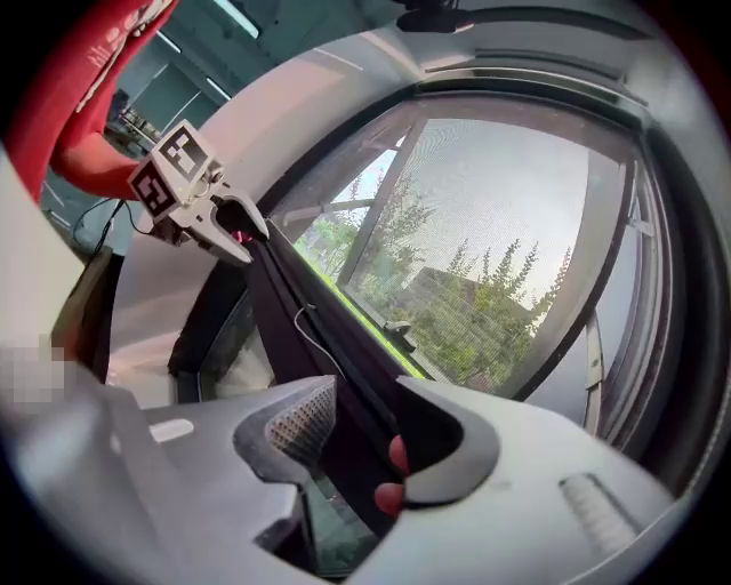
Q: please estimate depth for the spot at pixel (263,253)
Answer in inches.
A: 12.5
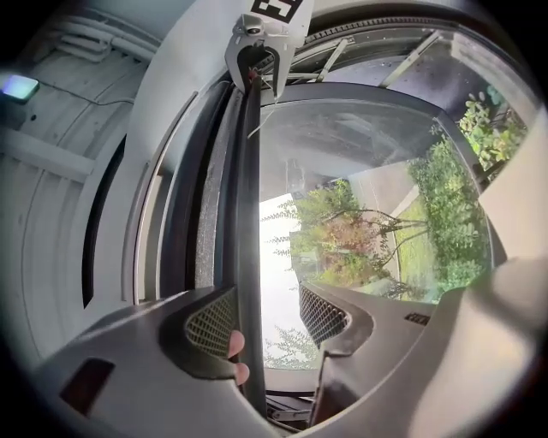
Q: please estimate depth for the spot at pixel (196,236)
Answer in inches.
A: 5.3
